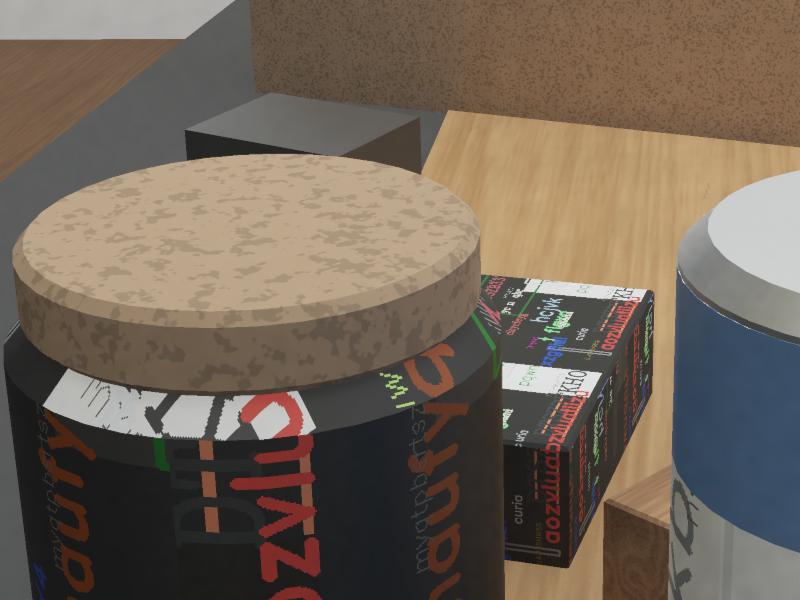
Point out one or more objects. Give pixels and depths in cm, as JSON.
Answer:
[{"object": "jar", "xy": [258, 387], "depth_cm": 30.4}]

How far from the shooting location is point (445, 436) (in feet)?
1.05

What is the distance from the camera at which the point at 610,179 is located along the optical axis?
646 mm

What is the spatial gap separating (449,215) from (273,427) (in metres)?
0.06

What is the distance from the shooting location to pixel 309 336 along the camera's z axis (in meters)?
0.30

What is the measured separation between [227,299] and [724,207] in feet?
0.27

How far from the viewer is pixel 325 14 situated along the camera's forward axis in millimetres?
732

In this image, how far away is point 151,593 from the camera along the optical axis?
31.8 cm

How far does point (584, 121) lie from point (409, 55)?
0.07m

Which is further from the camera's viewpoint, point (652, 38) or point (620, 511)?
point (652, 38)

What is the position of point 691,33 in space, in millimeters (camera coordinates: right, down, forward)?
(103, -94, 672)

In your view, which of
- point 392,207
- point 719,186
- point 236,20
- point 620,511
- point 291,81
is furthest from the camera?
point 236,20

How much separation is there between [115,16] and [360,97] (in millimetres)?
2953

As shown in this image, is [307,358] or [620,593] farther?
[620,593]

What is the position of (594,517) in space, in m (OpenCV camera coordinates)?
(0.044, 0.049, 0.433)

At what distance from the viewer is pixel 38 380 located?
0.32 meters

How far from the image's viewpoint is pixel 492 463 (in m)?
0.34

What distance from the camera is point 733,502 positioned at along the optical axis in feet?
0.83
